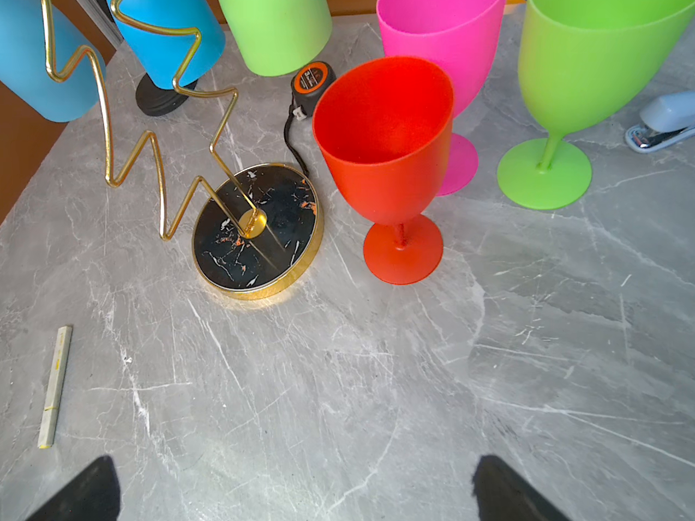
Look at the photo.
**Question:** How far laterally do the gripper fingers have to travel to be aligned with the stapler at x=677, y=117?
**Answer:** 29.8 cm right.

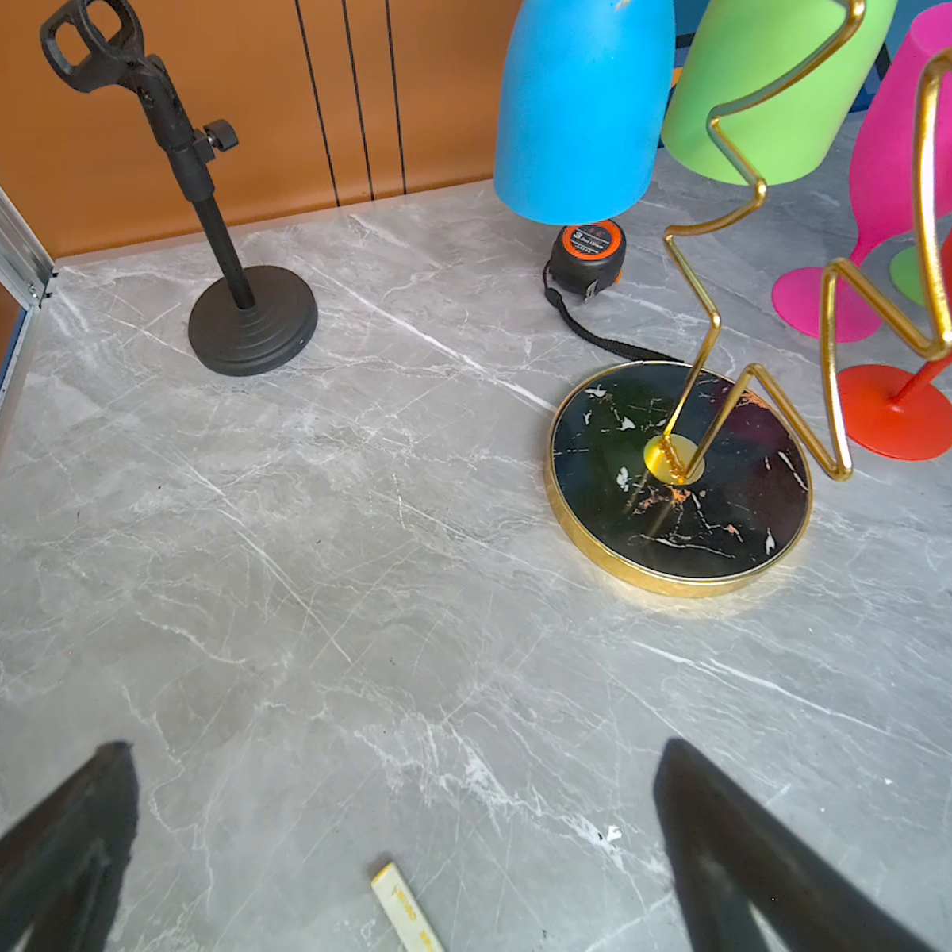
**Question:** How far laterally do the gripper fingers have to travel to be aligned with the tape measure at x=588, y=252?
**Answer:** 14.7 cm right.

